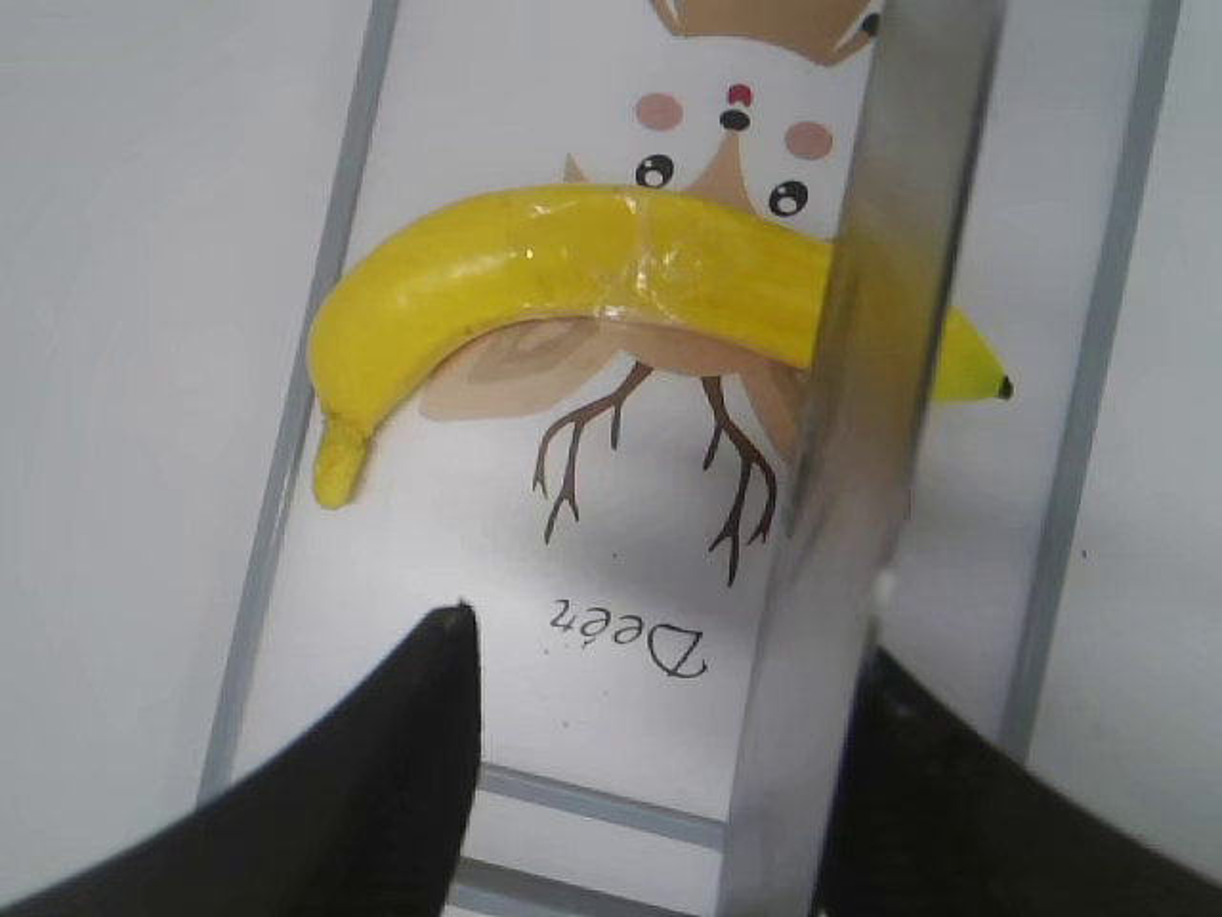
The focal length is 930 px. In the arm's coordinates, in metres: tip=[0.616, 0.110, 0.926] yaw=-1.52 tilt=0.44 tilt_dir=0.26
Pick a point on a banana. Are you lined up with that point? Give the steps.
Banana: at (489, 262)
Going straight down, the gripper lands at: (675, 580)
Offset right in the image ~ -0.045 m
Offset up in the image ~ 0.081 m
Image right, in the arm's axes = (cos(yaw), sin(yaw)) = (cos(-1.52), sin(-1.52)) = (0.051, -0.999)
Image up, in the arm's axes = (-sin(yaw), cos(yaw)) = (0.999, 0.051)
Move = offset right * image right + offset up * image up = -0.045 * (0.051, -0.999) + 0.081 * (0.999, 0.051) = (0.079, 0.049) m
New position = tip + move = (0.616, 0.110) + (0.079, 0.049) = (0.695, 0.159) m
Distance to move = sqrt(0.079**2 + 0.049**2) = 0.093 m
Lined up (within 0.02 m)? 0.093 >= 0.02, so no
